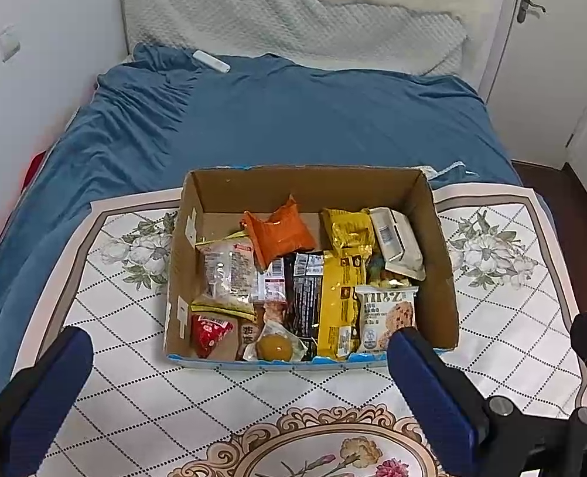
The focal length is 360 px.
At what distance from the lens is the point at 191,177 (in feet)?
1.552

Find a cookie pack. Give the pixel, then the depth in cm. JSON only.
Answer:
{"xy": [386, 315], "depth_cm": 43.7}

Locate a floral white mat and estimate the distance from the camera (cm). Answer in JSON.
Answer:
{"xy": [131, 382], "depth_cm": 40.0}

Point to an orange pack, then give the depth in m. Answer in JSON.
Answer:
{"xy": [280, 230], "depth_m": 0.494}

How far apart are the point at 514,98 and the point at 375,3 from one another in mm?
929

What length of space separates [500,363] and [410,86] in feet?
3.861

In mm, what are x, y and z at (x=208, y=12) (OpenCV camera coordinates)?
(-321, -920, 1222)

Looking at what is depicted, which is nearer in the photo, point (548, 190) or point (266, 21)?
point (266, 21)

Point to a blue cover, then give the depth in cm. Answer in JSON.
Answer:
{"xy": [266, 119], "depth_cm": 111.7}

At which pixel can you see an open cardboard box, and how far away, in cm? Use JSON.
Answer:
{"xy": [442, 259], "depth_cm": 44.6}

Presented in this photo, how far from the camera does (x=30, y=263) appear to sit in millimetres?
485

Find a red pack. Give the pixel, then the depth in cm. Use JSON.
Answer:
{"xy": [210, 333], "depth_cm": 43.7}

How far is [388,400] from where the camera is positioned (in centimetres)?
43.6

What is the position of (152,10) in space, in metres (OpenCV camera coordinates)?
(-0.560, -0.947, 1.185)

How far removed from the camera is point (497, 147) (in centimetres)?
108.8

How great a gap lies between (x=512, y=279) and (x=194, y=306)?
496 mm

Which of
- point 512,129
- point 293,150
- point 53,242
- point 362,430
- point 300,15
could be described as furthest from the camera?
point 512,129

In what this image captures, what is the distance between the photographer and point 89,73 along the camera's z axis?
1.048 metres

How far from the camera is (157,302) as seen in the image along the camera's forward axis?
48.5 cm

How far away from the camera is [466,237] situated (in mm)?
550

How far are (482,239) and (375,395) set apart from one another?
311 mm

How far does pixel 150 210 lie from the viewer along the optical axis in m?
0.559

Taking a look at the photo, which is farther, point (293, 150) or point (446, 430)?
point (293, 150)
